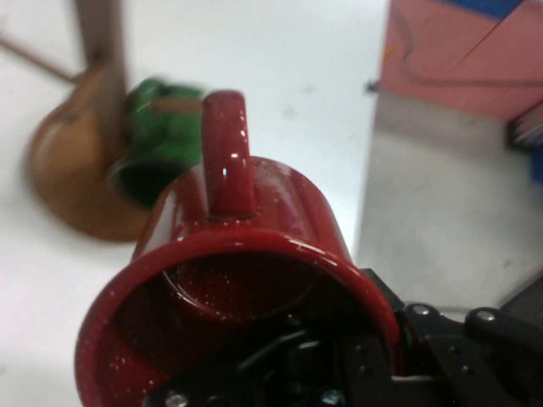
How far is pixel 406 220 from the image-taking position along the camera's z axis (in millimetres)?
1166

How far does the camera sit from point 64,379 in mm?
400

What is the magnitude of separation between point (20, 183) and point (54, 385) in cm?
16.8

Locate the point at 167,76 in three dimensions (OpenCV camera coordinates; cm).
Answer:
(-10.3, -12.5, 51.0)

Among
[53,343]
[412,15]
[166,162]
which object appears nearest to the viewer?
[166,162]

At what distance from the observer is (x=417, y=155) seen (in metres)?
1.226

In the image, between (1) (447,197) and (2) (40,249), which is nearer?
(2) (40,249)

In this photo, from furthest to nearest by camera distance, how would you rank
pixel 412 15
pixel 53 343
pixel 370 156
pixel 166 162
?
pixel 370 156 → pixel 412 15 → pixel 53 343 → pixel 166 162

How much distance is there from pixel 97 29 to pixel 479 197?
1139mm

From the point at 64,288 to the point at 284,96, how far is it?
28.2cm

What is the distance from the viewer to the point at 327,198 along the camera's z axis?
0.511 metres

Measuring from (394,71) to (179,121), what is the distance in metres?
0.926

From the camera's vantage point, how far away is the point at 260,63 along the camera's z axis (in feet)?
1.777

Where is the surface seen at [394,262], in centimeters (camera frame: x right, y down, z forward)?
(26.8, 13.1, 112.8)

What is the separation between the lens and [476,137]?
1285 millimetres

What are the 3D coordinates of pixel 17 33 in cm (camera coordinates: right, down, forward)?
(-23.9, -16.0, 48.7)

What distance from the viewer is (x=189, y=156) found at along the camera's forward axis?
35.2 cm

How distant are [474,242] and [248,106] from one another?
2.790ft

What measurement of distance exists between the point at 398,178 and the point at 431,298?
0.922 ft

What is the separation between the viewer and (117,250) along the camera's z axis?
441mm

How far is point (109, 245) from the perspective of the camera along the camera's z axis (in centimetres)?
44.3

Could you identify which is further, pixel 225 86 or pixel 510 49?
pixel 510 49

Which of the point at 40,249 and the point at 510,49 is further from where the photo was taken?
the point at 510,49
